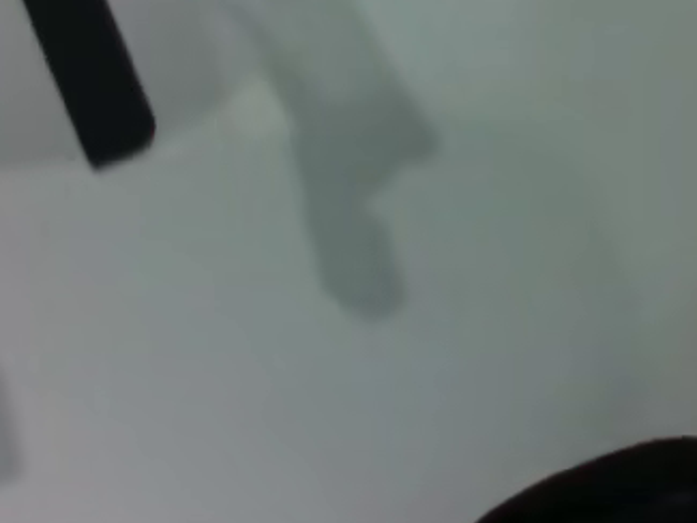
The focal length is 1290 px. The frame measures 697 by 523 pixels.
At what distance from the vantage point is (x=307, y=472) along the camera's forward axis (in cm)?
24.0

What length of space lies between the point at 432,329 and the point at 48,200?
0.249ft

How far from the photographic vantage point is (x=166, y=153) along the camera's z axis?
0.254 meters

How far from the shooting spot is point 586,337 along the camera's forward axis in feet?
0.802

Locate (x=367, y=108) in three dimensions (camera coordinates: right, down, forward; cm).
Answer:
(0.4, -3.0, 25.6)

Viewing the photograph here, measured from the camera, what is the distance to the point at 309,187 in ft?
0.827

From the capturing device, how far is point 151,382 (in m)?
0.244

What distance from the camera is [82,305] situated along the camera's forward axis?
9.73 inches

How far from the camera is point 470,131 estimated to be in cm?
25.4

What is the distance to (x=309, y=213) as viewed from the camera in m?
0.251

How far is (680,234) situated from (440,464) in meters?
0.064

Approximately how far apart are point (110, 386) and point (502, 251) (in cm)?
7.6

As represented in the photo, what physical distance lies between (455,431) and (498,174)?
0.050 meters

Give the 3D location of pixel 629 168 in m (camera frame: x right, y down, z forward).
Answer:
(0.055, -0.018, 0.252)

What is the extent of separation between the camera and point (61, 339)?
0.807ft

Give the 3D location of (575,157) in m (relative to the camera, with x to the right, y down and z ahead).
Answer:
(0.045, -0.020, 0.253)

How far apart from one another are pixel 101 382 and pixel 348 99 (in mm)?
70
